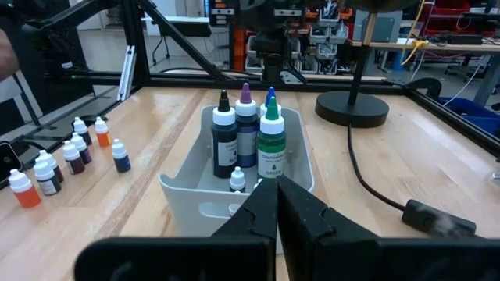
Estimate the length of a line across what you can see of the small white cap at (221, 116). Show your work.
True size ≈ 2.7 cm
Edges: (212, 116), (234, 116)
Size in pixels = 234 - 212 = 22 px
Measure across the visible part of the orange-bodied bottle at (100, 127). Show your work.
True size ≈ 5.0 cm
Edges: (98, 117), (106, 146)
Size in pixels = √((106 - 98)² + (146 - 117)²) = 30 px
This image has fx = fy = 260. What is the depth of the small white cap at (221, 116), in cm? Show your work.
Depth = focal length · true size / size in pixels = 260 · 2.7 / 22 = 31.9 cm
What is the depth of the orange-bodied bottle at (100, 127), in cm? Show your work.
Depth = focal length · true size / size in pixels = 260 · 5.0 / 30 = 43.3 cm
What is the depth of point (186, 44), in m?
0.652
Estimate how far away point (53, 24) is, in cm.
62.2
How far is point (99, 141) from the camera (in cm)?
41.9
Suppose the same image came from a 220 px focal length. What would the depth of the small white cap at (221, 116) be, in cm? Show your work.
Depth = focal length · true size / size in pixels = 220 · 2.7 / 22 = 27.0 cm
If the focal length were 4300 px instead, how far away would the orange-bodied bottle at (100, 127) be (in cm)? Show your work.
Depth = focal length · true size / size in pixels = 4300 · 5.0 / 30 = 716.7 cm
